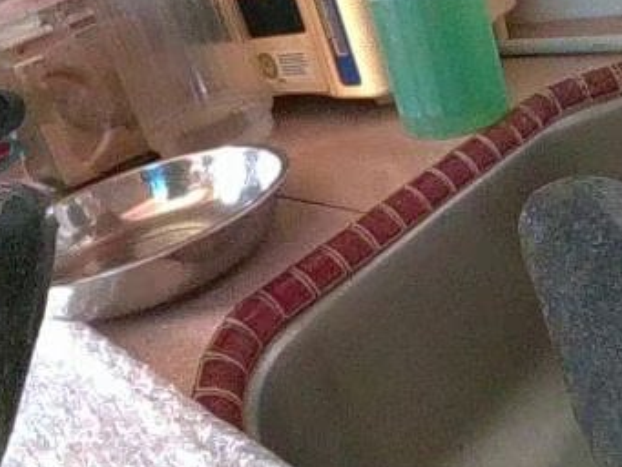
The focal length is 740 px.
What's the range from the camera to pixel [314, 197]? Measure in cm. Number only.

38.6

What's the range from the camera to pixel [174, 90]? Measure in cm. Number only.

49.3

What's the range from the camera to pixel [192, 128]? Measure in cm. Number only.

49.4

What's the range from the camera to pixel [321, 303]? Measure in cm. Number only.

31.6

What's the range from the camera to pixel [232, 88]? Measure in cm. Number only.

48.6

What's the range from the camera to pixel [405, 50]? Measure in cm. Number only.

38.1

